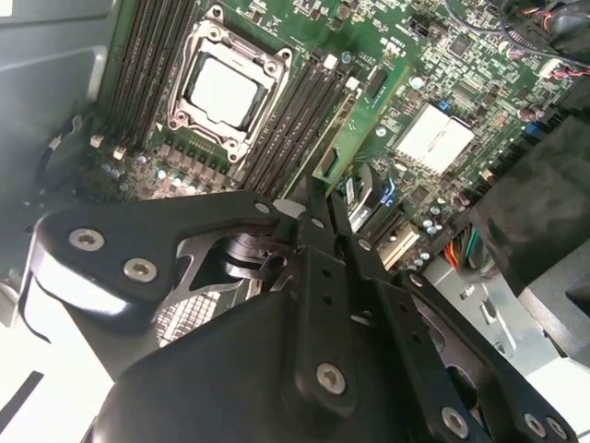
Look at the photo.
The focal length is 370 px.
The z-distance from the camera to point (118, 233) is 8 centimeters.
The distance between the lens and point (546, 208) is 22 centimeters.
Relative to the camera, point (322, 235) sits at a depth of 12 centimeters.
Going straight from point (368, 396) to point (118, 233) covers 6 centimeters.
